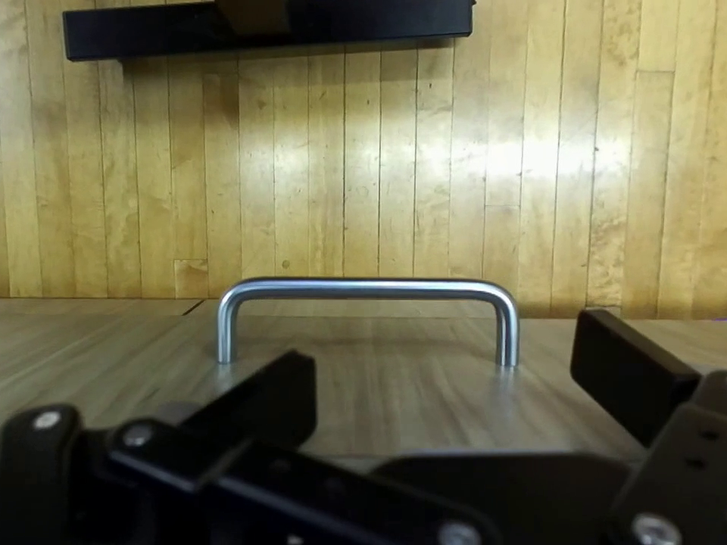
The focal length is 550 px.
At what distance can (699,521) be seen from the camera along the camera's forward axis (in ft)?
0.240

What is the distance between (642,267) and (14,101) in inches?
42.58

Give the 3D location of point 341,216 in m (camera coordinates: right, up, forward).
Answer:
(-0.038, 0.093, 0.924)

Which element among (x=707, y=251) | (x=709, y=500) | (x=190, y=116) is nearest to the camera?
(x=709, y=500)

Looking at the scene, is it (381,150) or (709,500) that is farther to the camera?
(381,150)

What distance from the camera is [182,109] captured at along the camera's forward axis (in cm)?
88.9

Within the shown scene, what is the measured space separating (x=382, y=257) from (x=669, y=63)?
21.53 inches

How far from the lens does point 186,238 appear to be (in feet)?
3.005

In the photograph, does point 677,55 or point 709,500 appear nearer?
point 709,500

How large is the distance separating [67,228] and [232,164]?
0.303m

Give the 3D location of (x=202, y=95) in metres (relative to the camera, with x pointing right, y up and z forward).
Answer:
(-0.265, 0.291, 0.888)

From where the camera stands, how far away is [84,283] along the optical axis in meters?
0.917

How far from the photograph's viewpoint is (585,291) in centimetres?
95.9

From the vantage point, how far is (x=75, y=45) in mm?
798

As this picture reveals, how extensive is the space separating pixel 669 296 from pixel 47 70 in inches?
43.25

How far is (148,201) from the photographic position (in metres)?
0.905

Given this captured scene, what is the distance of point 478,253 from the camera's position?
3.091 feet
